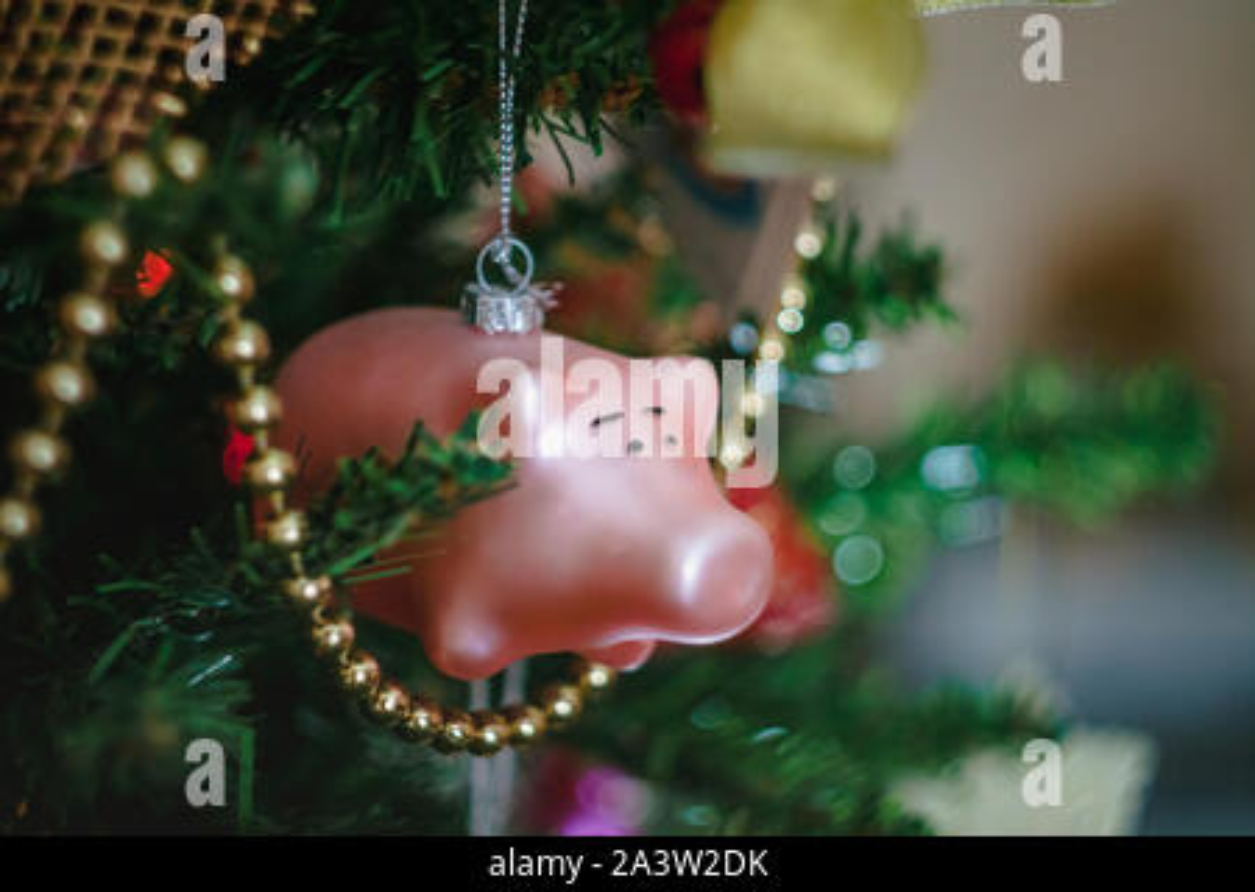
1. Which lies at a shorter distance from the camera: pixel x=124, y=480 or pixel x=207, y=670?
pixel x=207, y=670
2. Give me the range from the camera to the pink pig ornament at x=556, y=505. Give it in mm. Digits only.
264
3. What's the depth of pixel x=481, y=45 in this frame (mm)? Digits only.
268
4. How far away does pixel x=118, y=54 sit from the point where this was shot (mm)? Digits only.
252
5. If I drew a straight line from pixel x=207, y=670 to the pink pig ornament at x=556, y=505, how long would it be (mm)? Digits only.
65
